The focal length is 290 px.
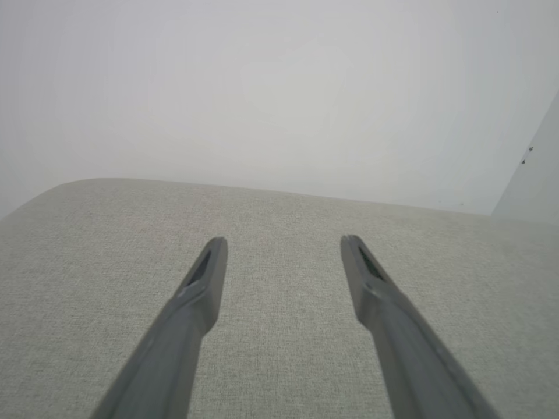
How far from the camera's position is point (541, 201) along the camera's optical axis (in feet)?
2.30

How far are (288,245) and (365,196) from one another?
0.45 m

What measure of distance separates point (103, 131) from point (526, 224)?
876mm

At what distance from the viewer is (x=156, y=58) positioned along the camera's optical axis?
55.0cm

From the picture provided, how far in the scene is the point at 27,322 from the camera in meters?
0.23

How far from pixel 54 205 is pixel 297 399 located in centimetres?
42.1

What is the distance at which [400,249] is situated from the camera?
37.9 centimetres

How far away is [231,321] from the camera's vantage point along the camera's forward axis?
10.02 inches

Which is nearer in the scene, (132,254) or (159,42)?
(132,254)

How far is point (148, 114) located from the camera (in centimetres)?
60.3

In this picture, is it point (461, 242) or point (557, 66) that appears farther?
point (557, 66)

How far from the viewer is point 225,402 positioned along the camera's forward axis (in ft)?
0.67

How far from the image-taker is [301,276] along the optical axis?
0.31 metres

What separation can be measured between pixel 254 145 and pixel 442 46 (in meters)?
0.46

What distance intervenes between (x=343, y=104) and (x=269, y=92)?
16.6 cm

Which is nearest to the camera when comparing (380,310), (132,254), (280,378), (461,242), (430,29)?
(380,310)

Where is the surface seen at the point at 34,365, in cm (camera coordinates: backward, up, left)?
(-20.6, -11.4, 17.8)

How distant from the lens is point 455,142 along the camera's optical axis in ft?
2.28

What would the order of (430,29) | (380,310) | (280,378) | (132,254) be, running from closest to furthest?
(380,310), (280,378), (132,254), (430,29)

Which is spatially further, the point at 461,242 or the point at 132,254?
the point at 461,242

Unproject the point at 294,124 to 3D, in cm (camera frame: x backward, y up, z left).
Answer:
(-64.2, 19.3, -3.5)

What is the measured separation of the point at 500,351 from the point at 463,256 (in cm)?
14.8

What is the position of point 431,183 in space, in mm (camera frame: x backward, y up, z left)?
(-747, 71, -403)
